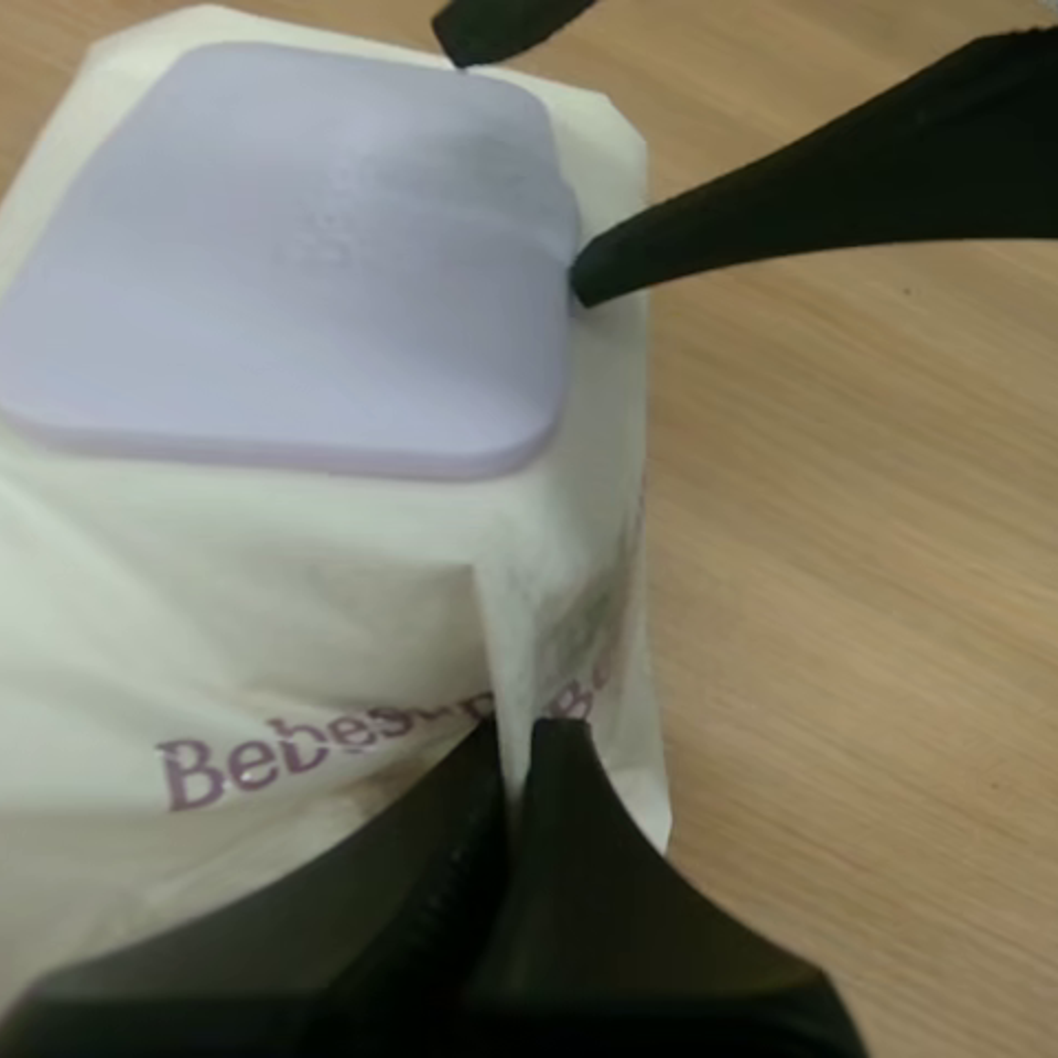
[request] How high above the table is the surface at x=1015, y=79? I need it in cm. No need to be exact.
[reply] roughly 14 centimetres
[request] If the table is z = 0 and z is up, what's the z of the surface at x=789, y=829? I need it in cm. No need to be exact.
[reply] roughly 0 centimetres
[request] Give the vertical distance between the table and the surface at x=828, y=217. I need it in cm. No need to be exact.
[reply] roughly 11 centimetres
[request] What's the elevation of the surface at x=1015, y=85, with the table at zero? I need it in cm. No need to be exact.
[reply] roughly 14 centimetres
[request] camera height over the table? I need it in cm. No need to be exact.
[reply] roughly 17 centimetres
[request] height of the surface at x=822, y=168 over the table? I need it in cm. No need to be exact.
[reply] roughly 12 centimetres
